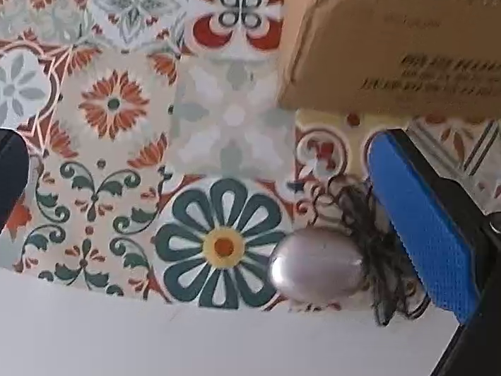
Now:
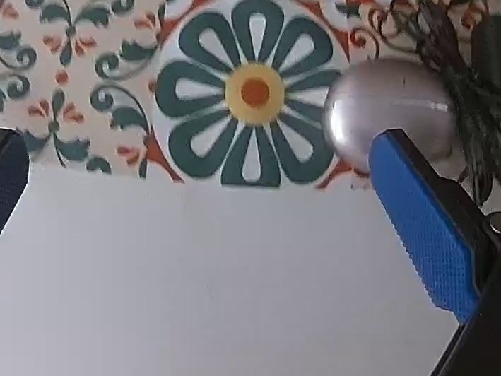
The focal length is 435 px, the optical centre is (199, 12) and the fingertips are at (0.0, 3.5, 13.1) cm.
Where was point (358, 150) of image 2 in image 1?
[295, 285]
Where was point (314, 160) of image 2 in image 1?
[263, 292]
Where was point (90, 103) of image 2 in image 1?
[109, 249]
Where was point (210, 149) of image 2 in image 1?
[192, 283]
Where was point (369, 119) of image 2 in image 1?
[302, 268]
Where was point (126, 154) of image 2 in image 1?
[134, 284]
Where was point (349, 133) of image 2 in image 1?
[288, 276]
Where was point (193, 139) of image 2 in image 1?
[180, 276]
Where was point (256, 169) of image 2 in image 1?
[222, 297]
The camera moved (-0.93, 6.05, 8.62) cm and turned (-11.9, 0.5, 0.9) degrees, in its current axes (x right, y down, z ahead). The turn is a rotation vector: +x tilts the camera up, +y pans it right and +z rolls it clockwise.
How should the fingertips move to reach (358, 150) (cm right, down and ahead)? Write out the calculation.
Same point in image 1: (295, 285)
Lens distortion: too large to triangulate
Depth by eye ≈ 15.9 cm
Right of the camera ≈ 6.4 cm
Down from the camera ≈ 5.5 cm
Offset = (right, down, depth) - fingertips = (6.4, 5.5, 15.9) - (0.0, 3.5, 13.1) = (6.4, 2.0, 2.8) cm
Between the fingers? no
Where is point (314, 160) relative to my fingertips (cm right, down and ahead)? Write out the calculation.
Same point in image 1: (263, 292)
Lens distortion: too large to triangulate
Depth by eye ≈ 17.9 cm
Right of the camera ≈ 5.1 cm
Down from the camera ≈ 6.5 cm
Offset = (right, down, depth) - fingertips = (5.1, 6.5, 17.9) - (0.0, 3.5, 13.1) = (5.1, 3.0, 4.8) cm
Between the fingers? no
